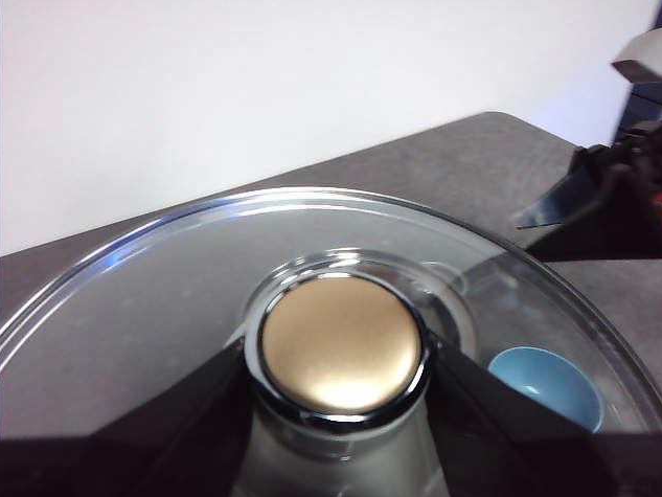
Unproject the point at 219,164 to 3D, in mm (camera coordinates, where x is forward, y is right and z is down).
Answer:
(869, -204, -153)

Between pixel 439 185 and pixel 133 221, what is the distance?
0.568 meters

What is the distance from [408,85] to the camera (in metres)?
1.006

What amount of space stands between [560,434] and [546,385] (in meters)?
0.488

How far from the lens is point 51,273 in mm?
734

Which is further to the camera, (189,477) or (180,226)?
(180,226)

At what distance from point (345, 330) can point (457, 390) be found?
0.026 meters

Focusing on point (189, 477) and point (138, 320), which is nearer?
point (189, 477)

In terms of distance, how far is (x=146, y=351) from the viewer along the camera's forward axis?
0.598ft

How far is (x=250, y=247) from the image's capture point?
21.0 cm

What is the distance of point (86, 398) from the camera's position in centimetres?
16.9

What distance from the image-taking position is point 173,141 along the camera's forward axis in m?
0.795

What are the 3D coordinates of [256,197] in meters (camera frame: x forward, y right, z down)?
(0.221, -0.034, -0.024)

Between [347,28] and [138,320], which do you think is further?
[347,28]

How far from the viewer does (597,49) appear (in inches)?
49.77

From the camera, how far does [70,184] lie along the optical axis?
741 millimetres

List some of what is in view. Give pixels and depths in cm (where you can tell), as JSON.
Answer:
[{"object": "glass lid", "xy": [153, 302]}, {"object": "blue plate", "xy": [545, 387], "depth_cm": 50.5}]

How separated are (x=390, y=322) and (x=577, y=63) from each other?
1408mm
